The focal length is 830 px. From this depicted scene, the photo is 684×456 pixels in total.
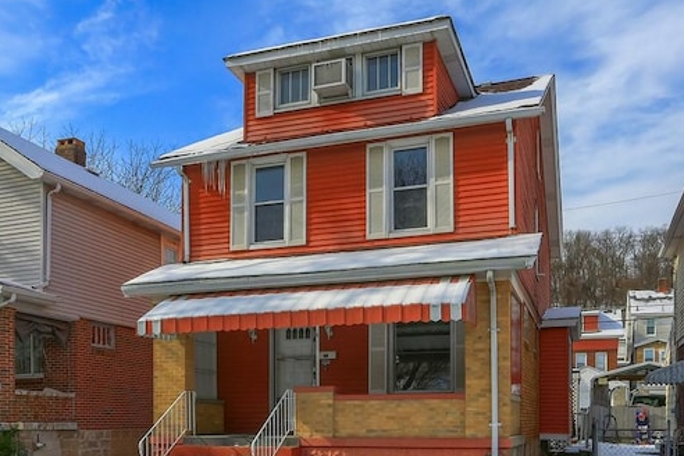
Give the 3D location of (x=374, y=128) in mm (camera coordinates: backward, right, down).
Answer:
(-14835, 580, -1763)

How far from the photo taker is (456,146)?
47.5 ft

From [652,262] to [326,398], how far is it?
68.7 meters

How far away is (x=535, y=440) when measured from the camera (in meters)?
17.3

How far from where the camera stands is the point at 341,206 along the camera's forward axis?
15181 millimetres

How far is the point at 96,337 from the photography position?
63.4ft

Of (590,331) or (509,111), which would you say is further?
(590,331)

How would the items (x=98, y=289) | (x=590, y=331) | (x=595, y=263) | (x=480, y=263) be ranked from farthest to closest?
(x=595, y=263) → (x=590, y=331) → (x=98, y=289) → (x=480, y=263)

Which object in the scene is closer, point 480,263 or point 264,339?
point 480,263

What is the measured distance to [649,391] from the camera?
47.6 metres

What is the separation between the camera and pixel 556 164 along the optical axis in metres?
20.9

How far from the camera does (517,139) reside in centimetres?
1429

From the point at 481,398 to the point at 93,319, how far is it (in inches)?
402

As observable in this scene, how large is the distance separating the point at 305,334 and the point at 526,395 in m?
4.34

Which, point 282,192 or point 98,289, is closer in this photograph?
point 282,192

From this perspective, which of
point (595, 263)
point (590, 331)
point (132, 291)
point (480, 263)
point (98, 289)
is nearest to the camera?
point (480, 263)

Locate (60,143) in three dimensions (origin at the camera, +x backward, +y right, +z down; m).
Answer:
(-24.18, -8.14, -2.43)

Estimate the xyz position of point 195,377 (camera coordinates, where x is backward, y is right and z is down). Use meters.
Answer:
(-15.25, -2.70, 2.75)

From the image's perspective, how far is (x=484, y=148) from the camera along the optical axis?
14.3 metres

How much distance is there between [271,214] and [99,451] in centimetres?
732

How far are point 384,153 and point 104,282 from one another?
330 inches

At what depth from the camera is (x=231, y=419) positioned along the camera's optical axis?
53.4 feet

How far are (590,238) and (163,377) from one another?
68.9 metres
